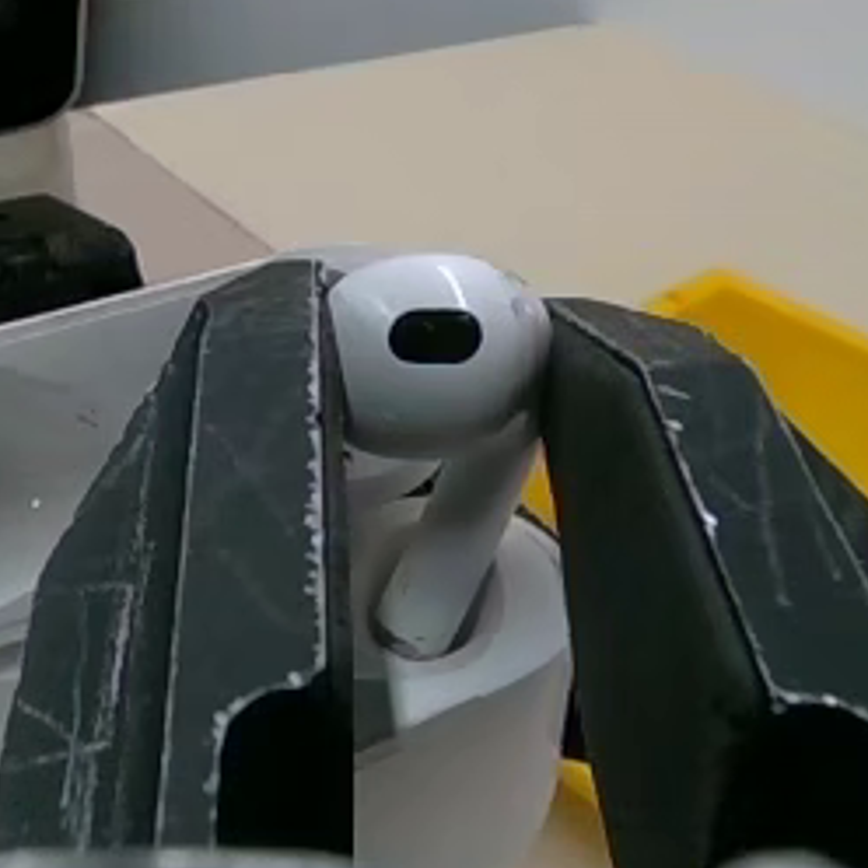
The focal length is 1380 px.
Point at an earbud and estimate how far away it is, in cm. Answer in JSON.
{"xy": [439, 355], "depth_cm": 9.4}
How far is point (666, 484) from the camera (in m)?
0.070
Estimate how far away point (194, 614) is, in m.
0.062
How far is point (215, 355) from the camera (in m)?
0.079
